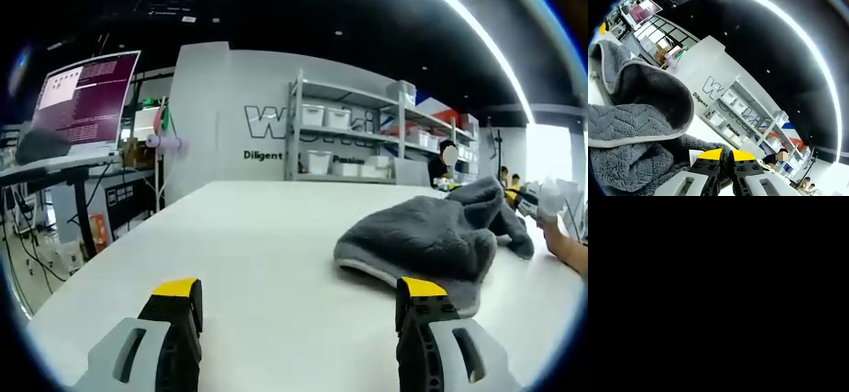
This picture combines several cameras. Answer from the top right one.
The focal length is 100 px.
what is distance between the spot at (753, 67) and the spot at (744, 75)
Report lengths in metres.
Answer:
~0.41 metres
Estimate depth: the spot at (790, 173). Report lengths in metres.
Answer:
~2.17 metres
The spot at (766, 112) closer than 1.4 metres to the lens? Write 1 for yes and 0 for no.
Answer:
0
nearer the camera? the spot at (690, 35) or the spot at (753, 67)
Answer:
The spot at (753, 67)
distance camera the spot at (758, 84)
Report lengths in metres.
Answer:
~2.91 metres
